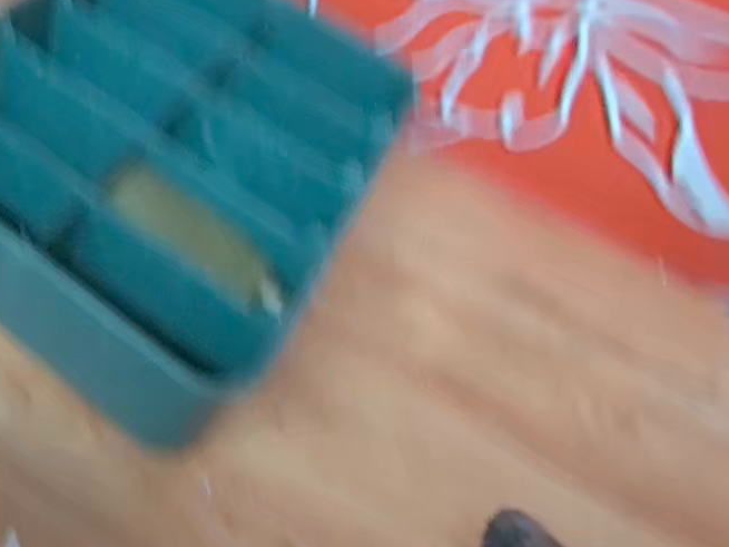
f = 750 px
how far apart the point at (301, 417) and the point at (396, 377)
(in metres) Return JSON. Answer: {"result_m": 0.07}
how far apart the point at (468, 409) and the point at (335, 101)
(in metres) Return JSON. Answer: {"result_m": 0.19}
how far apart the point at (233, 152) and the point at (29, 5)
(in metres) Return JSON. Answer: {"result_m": 0.15}
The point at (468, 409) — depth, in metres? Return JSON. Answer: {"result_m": 0.50}
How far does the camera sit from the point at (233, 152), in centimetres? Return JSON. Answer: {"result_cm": 46}
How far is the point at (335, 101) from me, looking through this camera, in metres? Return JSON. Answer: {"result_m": 0.51}
